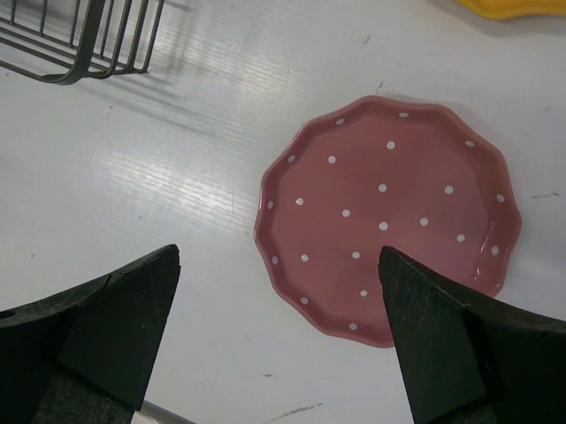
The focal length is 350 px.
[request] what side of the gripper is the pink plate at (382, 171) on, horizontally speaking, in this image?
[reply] right
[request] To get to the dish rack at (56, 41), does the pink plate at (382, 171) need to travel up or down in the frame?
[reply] up
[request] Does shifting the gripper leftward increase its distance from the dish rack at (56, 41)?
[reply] no
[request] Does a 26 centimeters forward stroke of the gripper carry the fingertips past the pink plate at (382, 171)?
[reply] yes
